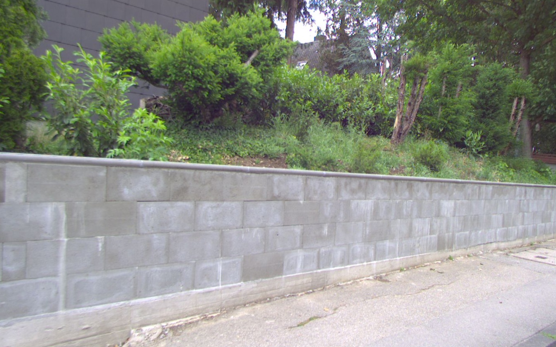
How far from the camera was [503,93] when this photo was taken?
12.3 m

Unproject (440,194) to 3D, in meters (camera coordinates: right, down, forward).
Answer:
(2.42, 0.31, 6.02)

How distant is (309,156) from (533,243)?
523cm

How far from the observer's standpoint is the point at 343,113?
1037cm

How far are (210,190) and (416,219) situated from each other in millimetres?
3237

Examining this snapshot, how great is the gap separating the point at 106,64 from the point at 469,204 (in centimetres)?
555

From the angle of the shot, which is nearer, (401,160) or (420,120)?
(401,160)

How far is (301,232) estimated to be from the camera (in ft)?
14.2

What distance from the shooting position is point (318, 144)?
7179 millimetres

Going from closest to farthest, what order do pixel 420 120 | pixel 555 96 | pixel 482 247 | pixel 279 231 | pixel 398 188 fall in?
pixel 279 231
pixel 398 188
pixel 482 247
pixel 420 120
pixel 555 96

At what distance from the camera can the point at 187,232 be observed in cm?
354

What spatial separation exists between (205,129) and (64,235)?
11.9 feet

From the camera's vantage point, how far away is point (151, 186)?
11.0 feet

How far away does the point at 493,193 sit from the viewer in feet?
23.1

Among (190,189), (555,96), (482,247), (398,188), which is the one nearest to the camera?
(190,189)

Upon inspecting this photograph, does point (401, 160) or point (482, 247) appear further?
point (401, 160)

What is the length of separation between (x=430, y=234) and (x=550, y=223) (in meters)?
4.89

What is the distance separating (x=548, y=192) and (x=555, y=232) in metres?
1.10

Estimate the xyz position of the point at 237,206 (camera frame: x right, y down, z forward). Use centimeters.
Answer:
(-38, 30, 386)

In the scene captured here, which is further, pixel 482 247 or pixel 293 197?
pixel 482 247

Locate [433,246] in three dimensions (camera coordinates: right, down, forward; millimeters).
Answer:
(2284, 1025, 5911)

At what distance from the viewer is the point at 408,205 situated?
217 inches

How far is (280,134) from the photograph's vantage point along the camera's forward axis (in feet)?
23.7
